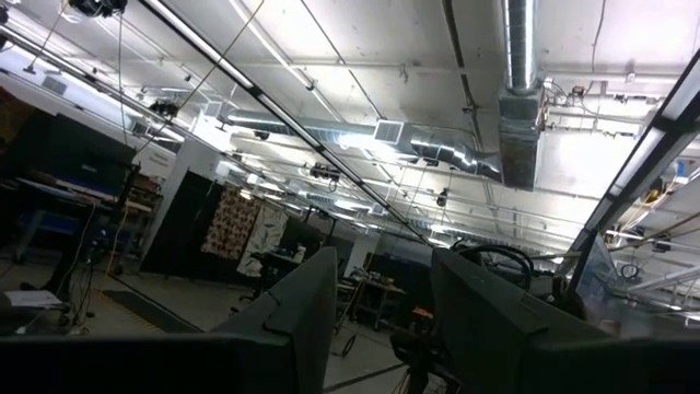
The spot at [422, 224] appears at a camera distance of 5.56 meters.
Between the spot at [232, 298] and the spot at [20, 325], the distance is 2.75 meters.
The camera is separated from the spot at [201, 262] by 5.21 meters.
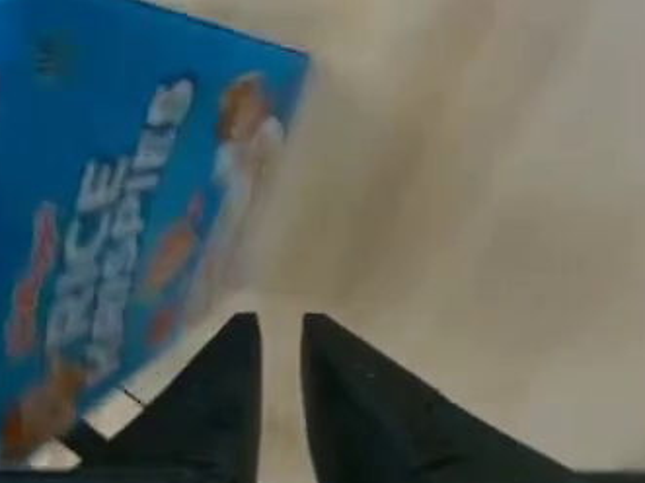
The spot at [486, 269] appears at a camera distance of 0.17 meters.
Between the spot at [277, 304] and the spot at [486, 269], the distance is 0.06 meters.
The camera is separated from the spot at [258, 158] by 0.16 meters.
